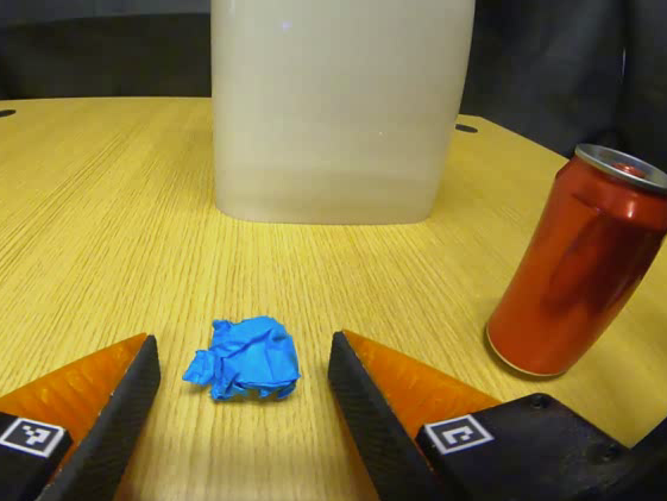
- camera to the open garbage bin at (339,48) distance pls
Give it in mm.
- 198 mm
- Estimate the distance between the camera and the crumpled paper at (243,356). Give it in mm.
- 146 mm
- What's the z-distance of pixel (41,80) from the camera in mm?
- 498 mm
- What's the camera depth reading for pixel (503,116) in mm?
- 735 mm
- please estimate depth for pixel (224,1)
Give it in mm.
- 171 mm
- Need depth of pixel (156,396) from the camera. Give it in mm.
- 136 mm
